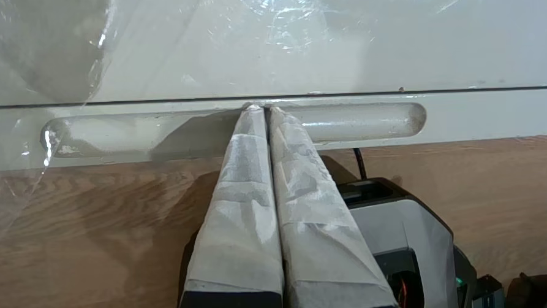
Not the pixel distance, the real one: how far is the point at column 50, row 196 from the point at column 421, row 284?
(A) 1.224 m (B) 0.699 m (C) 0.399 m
B
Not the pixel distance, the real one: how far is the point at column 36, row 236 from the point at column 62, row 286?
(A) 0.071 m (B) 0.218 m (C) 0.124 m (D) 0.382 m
C
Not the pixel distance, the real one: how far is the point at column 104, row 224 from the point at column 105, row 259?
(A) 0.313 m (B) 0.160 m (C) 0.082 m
C
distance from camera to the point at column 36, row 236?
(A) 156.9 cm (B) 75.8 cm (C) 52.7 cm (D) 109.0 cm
B
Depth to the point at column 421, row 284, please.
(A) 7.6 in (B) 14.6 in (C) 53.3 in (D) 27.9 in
D
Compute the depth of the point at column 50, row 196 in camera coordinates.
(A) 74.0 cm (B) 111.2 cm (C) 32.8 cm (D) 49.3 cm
A
